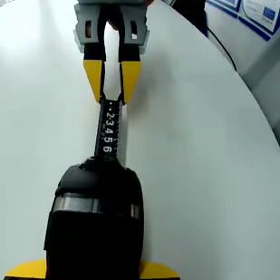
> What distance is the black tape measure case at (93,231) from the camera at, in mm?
69 millimetres
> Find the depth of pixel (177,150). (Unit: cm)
21.2 centimetres
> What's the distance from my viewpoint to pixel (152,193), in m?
0.174 metres
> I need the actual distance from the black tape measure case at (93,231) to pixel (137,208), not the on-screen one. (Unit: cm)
2.2 centimetres
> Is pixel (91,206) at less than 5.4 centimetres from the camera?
no
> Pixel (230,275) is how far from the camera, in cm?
13.5 centimetres
